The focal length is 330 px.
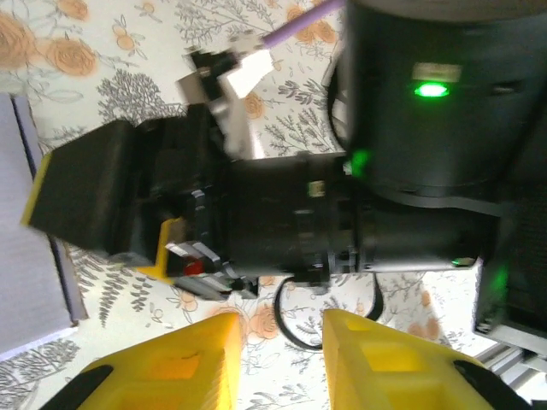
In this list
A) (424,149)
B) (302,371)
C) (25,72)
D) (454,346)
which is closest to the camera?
(424,149)

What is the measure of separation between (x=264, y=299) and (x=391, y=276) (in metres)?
0.186

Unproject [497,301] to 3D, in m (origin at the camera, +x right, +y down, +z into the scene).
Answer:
(0.073, 0.032, 0.109)

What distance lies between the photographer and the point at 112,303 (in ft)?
0.719

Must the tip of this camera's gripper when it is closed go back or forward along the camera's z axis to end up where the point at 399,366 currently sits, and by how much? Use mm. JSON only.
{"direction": "back", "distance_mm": 21}

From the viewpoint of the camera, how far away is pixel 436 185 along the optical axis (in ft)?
0.321

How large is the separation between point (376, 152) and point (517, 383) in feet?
2.144

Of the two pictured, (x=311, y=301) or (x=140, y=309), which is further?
(x=311, y=301)

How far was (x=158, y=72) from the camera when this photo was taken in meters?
0.269

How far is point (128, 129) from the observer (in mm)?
137

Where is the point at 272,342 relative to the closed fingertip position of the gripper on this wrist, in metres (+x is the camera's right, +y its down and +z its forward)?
(-0.005, 0.083, 0.192)

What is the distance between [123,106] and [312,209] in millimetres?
189

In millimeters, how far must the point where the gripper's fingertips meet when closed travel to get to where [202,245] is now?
45

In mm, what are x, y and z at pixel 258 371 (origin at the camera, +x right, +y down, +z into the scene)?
(-15, 136, 272)

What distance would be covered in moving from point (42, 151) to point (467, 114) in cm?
23.7

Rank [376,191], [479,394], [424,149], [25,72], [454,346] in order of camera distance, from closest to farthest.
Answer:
[479,394] < [424,149] < [376,191] < [25,72] < [454,346]

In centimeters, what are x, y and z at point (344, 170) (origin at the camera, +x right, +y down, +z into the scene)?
(2.8, -1.4, 13.4)

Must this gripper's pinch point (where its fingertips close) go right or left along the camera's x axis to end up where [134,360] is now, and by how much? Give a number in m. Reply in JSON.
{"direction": "left", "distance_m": 0.030}

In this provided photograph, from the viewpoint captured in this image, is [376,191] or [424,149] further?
[376,191]

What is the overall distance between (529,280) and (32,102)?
0.276 meters

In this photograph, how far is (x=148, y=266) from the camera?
0.429 ft

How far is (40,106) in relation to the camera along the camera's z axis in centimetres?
21.5

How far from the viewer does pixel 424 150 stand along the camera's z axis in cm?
8.9

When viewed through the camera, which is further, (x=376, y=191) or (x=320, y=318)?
(x=320, y=318)

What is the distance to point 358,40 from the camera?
0.257ft

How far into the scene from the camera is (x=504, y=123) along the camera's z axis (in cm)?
8.0
